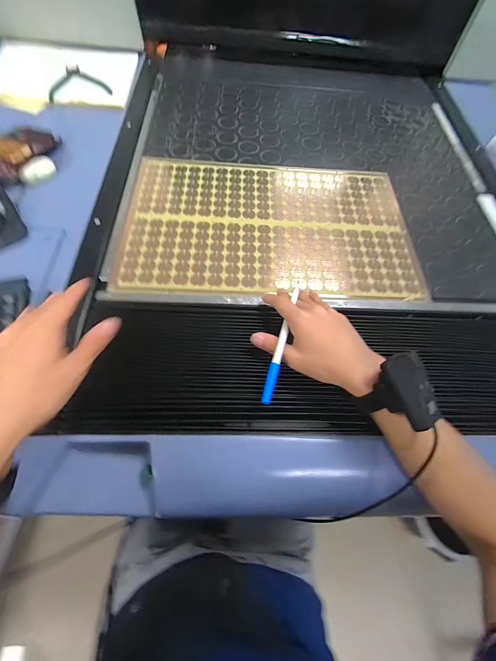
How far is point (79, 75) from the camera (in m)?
0.63
